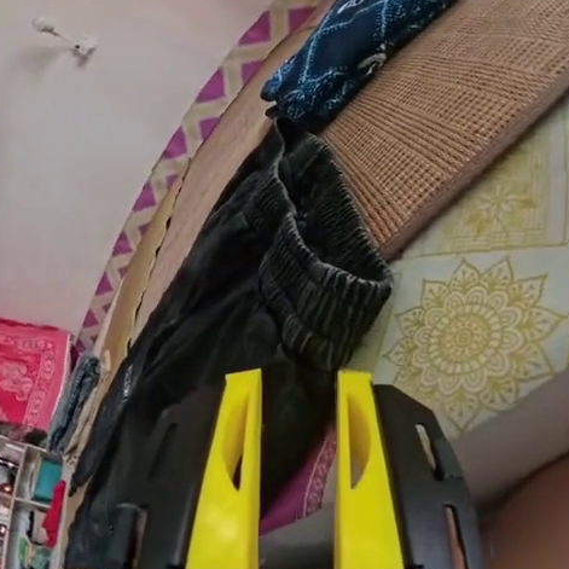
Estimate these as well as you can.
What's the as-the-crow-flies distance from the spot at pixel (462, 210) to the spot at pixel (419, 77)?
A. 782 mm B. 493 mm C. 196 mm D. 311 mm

C

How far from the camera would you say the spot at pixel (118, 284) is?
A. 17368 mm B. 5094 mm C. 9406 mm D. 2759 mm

D

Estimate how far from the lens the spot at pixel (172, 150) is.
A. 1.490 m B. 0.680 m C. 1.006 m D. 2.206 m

D

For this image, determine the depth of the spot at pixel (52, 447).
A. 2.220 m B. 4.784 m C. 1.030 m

C

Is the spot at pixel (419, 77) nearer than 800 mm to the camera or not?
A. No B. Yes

B

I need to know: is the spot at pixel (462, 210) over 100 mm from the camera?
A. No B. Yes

B

